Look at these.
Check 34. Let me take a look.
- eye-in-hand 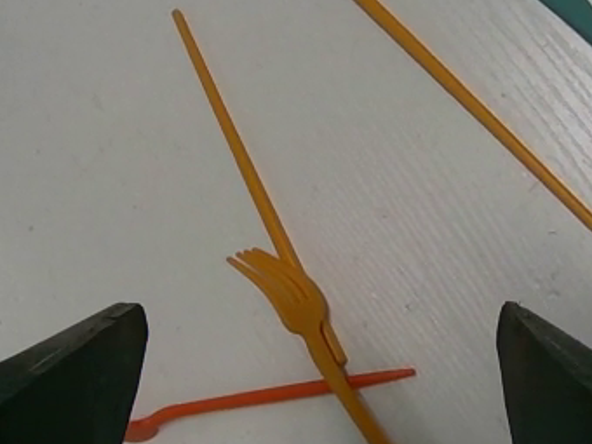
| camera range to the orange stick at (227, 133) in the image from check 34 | 32cm |
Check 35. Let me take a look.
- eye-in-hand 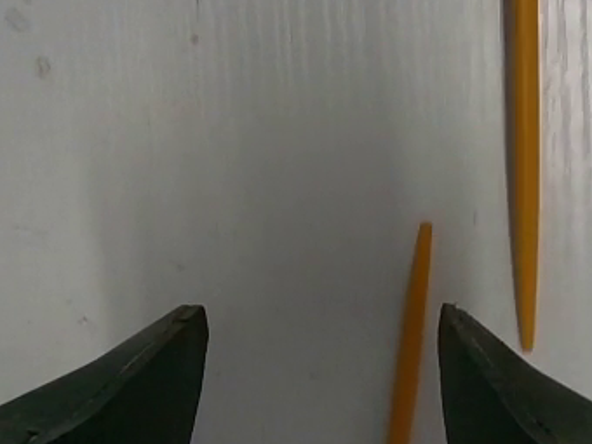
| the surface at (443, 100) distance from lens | 18cm |
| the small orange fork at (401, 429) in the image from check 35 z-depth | 20cm |
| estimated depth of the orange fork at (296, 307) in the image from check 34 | 28cm |
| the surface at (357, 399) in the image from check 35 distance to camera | 20cm |
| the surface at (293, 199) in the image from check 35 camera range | 20cm |
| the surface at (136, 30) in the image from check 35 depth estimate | 20cm |
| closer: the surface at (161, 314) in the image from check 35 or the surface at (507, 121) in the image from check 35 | the surface at (507, 121) in the image from check 35 |
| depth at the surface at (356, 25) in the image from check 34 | 30cm |
